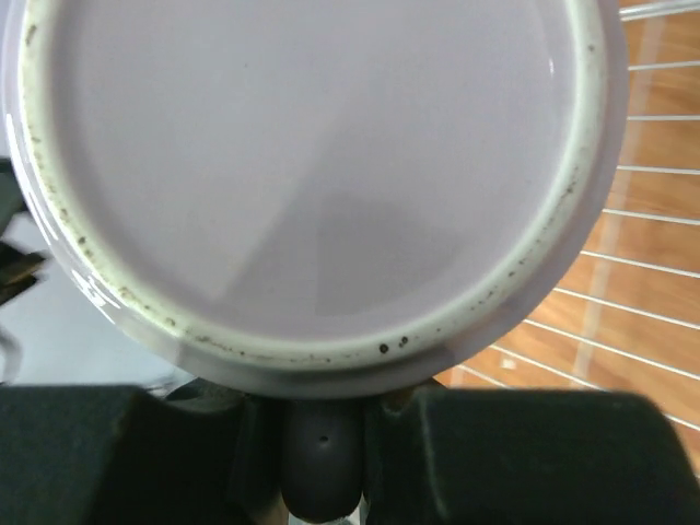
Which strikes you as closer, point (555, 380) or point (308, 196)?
point (308, 196)

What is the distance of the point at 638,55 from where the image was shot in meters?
0.265

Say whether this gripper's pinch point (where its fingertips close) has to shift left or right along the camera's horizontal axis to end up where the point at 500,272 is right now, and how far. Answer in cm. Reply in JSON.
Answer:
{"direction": "right", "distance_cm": 3.2}

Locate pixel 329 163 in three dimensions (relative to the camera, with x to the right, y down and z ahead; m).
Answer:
(-0.003, -0.017, 0.074)

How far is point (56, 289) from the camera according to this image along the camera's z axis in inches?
25.35

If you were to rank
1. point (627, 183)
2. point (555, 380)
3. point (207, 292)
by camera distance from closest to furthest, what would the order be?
point (207, 292)
point (627, 183)
point (555, 380)

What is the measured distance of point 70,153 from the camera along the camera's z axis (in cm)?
7.0

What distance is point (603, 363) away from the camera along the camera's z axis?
0.966 ft

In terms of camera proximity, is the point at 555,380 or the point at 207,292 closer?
the point at 207,292

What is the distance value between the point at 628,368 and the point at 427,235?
11.22 inches

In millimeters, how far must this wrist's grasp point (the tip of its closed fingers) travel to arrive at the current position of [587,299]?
232

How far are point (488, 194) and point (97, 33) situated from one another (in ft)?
0.240

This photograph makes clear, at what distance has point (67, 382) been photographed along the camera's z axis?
750 millimetres

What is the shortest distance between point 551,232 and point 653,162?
0.254 metres

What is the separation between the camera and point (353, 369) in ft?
0.238

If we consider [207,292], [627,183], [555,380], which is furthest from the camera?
[555,380]

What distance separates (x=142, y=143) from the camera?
0.073 meters

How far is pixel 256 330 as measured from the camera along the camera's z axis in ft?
0.231

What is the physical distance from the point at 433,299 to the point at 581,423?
39 millimetres

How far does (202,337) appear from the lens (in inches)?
2.71

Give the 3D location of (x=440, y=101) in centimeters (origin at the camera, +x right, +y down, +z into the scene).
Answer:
(1.6, -2.8, 7.4)

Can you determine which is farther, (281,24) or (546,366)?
(546,366)

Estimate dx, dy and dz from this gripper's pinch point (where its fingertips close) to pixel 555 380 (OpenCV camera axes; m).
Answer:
(0.164, 0.072, 0.171)

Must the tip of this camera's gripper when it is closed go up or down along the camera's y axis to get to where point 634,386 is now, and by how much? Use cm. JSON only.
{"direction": "down", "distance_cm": 6.5}

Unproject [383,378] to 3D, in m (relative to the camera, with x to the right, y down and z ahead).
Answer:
(0.006, 0.021, 0.075)

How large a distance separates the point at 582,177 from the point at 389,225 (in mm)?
34

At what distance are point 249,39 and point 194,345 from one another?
0.054 meters
